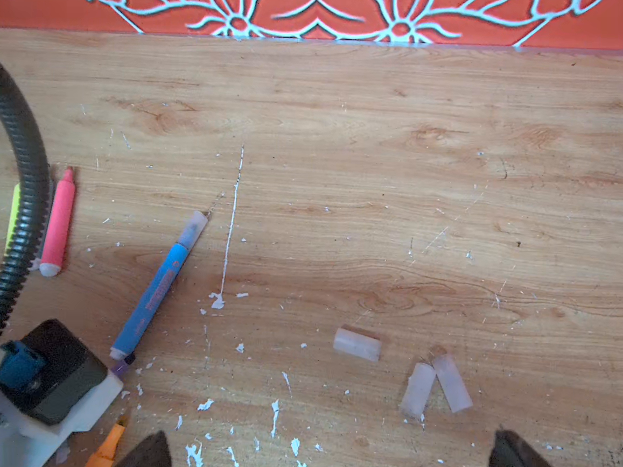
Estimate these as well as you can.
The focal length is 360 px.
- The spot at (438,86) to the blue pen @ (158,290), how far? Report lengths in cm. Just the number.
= 37.2
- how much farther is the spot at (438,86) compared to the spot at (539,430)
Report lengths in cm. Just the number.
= 19.4
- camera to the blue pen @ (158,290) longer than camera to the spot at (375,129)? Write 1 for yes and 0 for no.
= 0
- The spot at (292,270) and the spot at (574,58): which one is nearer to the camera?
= spot at (292,270)
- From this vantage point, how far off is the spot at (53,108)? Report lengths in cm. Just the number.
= 47.0
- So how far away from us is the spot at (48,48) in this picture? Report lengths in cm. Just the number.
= 54.3
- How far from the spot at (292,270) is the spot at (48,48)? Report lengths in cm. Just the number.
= 50.2
